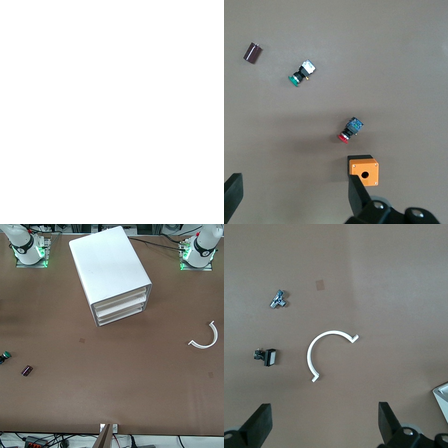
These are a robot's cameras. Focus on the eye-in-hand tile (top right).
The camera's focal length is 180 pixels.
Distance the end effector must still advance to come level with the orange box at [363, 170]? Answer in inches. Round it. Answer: about 13 in
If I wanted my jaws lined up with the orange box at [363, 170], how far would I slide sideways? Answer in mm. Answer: right 171 mm
